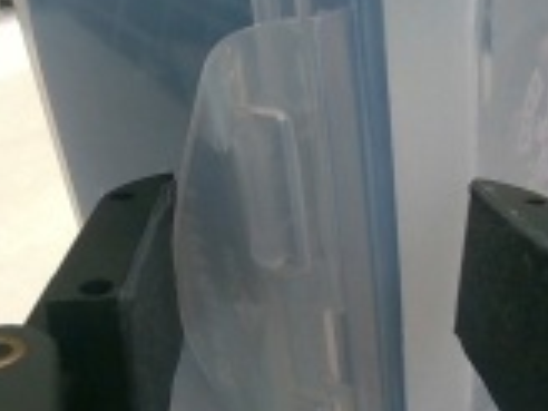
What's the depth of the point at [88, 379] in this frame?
The point at [88, 379] sits about 3.1 inches away.

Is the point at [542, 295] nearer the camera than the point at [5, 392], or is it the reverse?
Pretty sure it's the point at [5, 392].

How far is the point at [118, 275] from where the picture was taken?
It's 3.2 inches away.

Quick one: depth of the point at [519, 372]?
That's 3.6 inches.

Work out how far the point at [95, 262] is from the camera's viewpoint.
Approximately 3.4 inches.

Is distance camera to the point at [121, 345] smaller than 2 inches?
No

